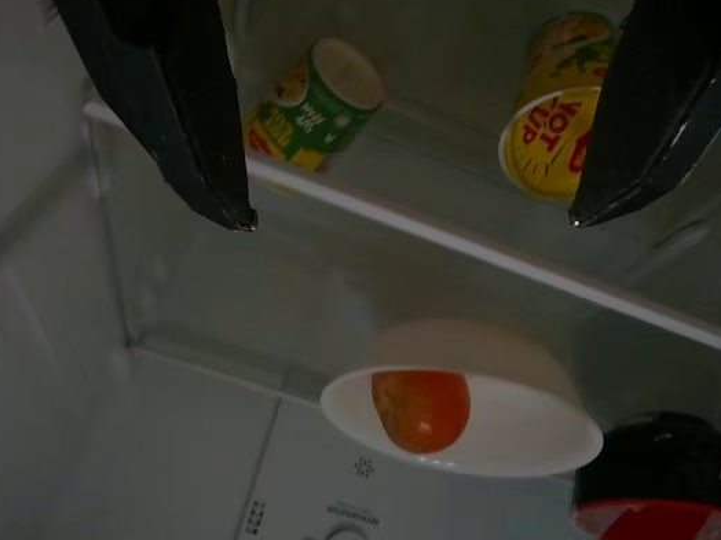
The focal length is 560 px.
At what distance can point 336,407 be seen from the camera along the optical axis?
337 mm

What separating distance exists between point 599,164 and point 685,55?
0.089 ft

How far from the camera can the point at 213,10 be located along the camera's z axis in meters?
0.082

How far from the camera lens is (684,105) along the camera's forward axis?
7.1 cm

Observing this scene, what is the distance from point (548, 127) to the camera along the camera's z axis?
0.830ft

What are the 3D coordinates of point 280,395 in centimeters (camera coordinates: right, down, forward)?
(-6.6, 10.2, 45.7)

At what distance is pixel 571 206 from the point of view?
10.8 cm

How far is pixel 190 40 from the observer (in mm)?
75

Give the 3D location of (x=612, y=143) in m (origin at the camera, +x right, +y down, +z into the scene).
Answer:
(0.042, -0.021, 0.091)

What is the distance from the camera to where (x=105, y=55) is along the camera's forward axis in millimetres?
67

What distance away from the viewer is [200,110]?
79 millimetres

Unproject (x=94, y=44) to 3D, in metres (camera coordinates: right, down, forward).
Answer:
(-0.031, -0.027, 0.066)

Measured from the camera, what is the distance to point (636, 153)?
0.083 metres
